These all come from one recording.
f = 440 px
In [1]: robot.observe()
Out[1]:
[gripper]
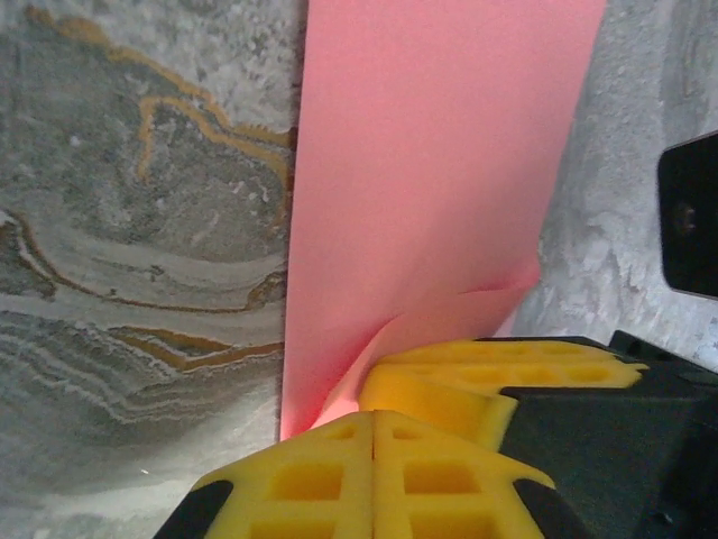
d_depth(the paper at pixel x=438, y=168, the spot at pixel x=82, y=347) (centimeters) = 4
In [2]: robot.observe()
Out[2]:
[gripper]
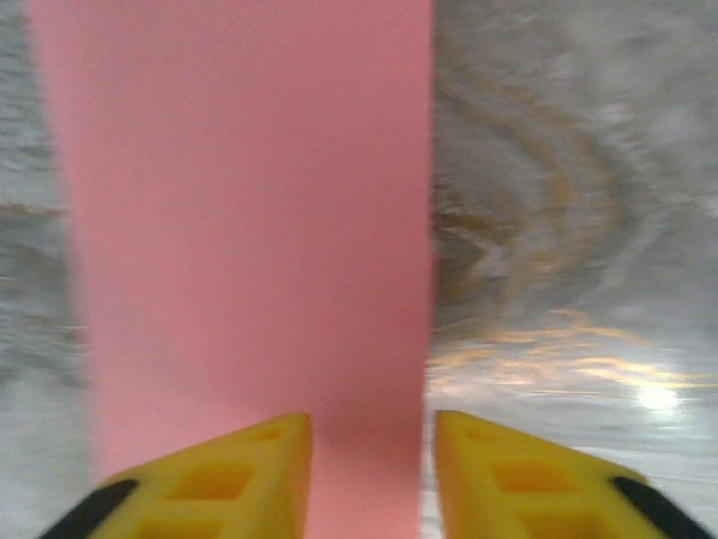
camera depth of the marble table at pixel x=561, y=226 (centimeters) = 11
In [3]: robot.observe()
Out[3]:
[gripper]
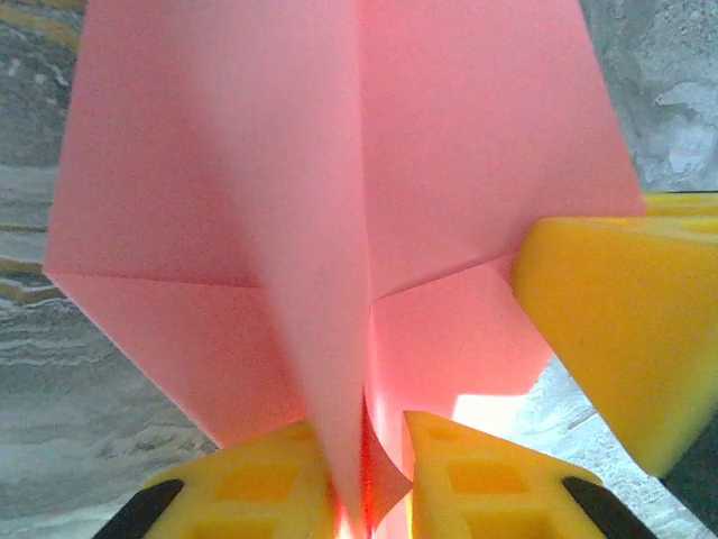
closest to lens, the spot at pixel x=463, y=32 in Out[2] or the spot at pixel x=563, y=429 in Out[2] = spot at pixel x=463, y=32 in Out[2]
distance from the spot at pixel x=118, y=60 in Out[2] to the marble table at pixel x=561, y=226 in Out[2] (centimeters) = 11
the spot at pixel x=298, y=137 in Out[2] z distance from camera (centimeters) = 10
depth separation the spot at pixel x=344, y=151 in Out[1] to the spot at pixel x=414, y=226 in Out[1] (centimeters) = 2
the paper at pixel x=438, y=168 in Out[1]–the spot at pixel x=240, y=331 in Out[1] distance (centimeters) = 6
